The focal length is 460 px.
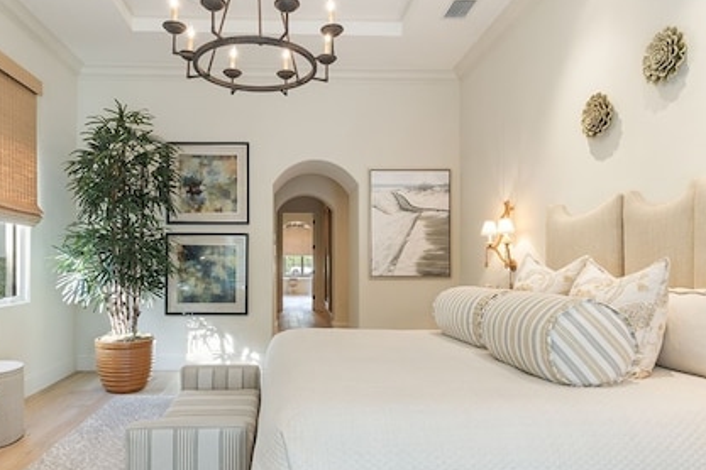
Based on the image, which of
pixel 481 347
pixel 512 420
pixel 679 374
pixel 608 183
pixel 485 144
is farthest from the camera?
pixel 485 144

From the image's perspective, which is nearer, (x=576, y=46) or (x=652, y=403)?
(x=652, y=403)

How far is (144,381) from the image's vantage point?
3.80 m

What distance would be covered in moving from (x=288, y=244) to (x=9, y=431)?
49.1ft

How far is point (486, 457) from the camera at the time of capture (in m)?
1.25

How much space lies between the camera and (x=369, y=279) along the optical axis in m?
5.01

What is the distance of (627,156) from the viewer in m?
2.76

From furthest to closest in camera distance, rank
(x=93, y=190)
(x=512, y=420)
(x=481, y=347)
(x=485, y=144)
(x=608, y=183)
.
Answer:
(x=485, y=144), (x=93, y=190), (x=608, y=183), (x=481, y=347), (x=512, y=420)

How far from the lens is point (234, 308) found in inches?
186

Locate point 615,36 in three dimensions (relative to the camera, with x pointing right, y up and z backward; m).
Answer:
(1.46, 1.11, -2.88)

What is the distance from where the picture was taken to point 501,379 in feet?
5.31

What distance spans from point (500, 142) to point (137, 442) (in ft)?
12.2

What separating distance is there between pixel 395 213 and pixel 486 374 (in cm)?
345

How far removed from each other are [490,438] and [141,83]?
4808 millimetres

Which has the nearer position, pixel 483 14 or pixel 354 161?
pixel 483 14

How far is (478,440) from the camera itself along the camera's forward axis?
1259 mm

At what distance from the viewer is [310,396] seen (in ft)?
4.47

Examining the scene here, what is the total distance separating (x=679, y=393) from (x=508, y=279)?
2188 mm

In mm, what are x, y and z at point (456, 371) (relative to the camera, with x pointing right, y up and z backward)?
(376, -517, -1736)

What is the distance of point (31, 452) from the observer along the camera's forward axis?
8.03 feet

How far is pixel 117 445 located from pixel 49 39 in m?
3.56

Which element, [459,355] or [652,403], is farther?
[459,355]

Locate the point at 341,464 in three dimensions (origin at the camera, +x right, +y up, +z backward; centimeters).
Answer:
(-4, -62, -120)
